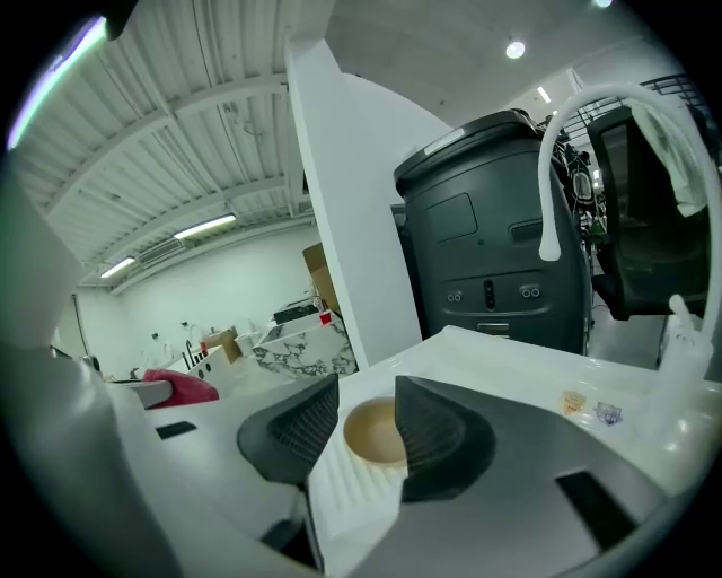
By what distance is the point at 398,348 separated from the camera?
0.619m

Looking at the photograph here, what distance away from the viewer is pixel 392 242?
1.957 feet

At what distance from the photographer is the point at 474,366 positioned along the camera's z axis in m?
0.295

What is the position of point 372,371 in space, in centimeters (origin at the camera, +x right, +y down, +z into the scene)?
(1.7, 16.6, 35.0)

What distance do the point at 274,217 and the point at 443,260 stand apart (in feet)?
14.819

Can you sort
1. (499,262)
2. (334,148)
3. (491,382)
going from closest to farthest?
(491,382) → (499,262) → (334,148)

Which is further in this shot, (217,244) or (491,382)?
(217,244)

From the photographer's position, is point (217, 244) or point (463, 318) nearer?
point (463, 318)

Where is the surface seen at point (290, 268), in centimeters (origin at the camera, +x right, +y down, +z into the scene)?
(-188.5, -67.3, 411.8)

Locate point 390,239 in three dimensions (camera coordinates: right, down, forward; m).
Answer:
(0.094, -0.197, 0.595)

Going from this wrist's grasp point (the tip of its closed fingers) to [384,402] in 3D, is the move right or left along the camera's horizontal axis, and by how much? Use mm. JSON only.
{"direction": "right", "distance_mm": 38}

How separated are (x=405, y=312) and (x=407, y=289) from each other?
0.277 feet

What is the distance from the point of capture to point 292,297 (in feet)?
13.548

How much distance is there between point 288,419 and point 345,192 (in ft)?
2.042

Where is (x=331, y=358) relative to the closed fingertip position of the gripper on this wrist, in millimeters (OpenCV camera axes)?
(-167, 277, 741)

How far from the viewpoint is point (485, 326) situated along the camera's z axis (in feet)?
1.564

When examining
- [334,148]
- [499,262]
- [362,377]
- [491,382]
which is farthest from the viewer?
[334,148]

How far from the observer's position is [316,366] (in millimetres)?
824

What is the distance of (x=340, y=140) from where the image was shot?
516mm

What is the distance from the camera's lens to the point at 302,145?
0.577 metres

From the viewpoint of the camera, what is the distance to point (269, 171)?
7.341 ft

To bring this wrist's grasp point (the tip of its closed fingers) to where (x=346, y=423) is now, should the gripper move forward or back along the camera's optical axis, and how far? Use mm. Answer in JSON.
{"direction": "forward", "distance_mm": 93}

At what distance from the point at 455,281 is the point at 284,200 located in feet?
13.044

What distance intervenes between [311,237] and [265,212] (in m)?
1.309

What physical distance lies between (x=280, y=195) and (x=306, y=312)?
2880mm

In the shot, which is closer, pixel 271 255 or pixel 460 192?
pixel 460 192

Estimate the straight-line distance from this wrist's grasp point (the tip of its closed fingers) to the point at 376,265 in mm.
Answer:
496
